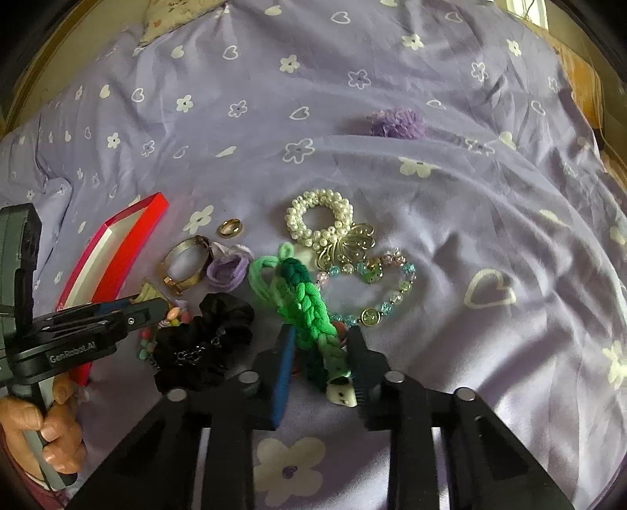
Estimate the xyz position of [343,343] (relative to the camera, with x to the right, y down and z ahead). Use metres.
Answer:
(0.012, 0.036, 0.112)

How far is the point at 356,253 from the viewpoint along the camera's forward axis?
0.569 feet

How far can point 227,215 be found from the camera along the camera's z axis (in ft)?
0.775

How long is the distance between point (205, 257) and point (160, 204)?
0.557 ft

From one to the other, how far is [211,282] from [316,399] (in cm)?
12.0

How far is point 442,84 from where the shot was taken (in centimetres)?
30.2

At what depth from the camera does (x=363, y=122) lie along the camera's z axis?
308 millimetres

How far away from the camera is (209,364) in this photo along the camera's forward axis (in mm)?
122

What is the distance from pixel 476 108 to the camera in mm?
294

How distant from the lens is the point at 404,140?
0.808 feet

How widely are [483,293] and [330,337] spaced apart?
0.333ft

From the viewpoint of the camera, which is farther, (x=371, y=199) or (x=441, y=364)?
(x=371, y=199)

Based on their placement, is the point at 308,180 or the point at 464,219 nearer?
the point at 464,219

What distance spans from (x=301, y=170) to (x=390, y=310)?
0.183 m

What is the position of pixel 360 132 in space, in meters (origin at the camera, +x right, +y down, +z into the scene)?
(0.059, -0.190, 0.294)

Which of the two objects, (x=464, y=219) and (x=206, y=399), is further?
(x=464, y=219)

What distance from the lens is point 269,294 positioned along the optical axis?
0.145m

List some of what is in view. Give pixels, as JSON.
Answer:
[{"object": "green braided band", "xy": [309, 309]}]
